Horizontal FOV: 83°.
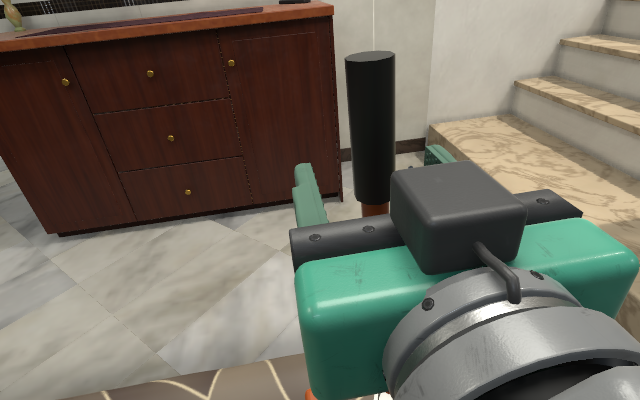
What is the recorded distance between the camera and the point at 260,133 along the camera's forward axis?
1.611 meters

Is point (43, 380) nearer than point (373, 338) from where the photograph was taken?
No

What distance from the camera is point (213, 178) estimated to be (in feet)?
5.554

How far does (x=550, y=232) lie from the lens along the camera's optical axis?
12.6 cm

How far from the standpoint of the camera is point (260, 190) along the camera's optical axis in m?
1.761

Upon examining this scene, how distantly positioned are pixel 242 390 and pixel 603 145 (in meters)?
1.854

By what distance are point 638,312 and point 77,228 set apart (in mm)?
2172

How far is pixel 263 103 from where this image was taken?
60.83 inches

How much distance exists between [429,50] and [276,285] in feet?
4.962

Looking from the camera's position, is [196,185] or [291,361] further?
[196,185]

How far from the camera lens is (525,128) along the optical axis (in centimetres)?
204.7

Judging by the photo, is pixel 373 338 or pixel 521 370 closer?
pixel 521 370

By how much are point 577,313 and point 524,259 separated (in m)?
0.031

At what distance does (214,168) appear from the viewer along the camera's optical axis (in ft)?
5.473

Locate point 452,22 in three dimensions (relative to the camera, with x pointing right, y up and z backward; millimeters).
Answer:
(712, 954, -1940)

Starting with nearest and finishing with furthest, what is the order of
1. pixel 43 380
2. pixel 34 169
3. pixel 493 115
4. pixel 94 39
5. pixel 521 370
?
pixel 521 370, pixel 43 380, pixel 94 39, pixel 34 169, pixel 493 115

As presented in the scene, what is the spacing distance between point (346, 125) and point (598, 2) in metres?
1.535

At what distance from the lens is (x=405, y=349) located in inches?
3.98

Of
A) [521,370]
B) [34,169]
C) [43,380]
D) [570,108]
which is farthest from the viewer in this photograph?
[570,108]

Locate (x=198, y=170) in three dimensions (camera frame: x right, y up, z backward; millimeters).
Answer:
(-559, 136, -1662)

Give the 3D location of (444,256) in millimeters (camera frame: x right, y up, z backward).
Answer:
(37, -17, -109)

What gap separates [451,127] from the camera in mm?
2150

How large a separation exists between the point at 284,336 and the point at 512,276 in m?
1.189
